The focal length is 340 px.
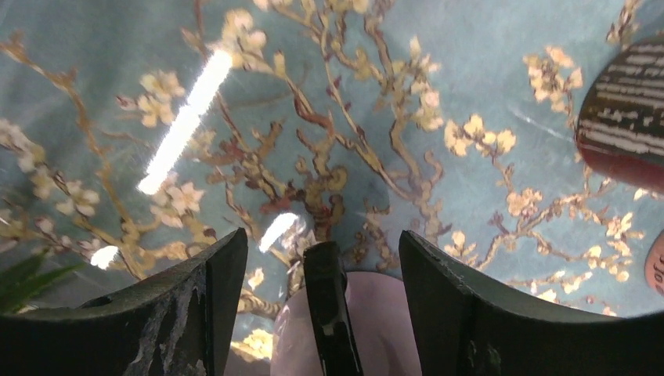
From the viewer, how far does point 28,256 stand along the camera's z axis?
0.157m

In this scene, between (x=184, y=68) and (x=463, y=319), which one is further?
(x=184, y=68)

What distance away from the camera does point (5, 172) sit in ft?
0.462

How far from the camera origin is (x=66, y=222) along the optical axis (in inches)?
6.00

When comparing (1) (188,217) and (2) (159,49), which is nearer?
(2) (159,49)

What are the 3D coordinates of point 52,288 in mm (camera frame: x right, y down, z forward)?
(-137, 48, 164)

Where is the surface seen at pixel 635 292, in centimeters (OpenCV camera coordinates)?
(18.8, 6.3, 20.8)

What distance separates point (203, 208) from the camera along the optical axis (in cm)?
15.5

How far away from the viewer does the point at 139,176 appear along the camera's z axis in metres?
0.146

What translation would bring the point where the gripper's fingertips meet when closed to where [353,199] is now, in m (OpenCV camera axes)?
(0.014, -0.016, 0.011)

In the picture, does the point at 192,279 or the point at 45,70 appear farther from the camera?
the point at 45,70

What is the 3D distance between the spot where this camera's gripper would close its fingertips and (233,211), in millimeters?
44

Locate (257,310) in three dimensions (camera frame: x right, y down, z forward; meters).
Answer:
(-0.041, 0.065, 0.183)

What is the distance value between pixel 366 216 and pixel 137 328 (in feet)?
0.377

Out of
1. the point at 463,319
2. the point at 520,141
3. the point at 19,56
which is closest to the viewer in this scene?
the point at 463,319

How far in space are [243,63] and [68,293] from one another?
14.5 cm

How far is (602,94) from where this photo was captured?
0.144 m

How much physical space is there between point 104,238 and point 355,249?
11.9 centimetres

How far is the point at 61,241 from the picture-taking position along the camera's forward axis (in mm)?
156

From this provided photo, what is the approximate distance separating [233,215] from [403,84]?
9.5cm

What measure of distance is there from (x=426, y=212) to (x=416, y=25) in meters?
0.084

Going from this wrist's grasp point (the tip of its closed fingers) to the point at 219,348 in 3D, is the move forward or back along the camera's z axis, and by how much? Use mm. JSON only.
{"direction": "back", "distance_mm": 38}

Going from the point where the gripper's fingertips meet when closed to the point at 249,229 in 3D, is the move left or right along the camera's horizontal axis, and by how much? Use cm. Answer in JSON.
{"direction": "left", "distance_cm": 3.5}

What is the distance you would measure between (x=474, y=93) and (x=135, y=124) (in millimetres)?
143

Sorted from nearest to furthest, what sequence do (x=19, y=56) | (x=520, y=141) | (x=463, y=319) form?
(x=463, y=319) < (x=19, y=56) < (x=520, y=141)

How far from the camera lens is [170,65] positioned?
13.0 centimetres

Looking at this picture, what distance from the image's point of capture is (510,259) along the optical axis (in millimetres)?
185
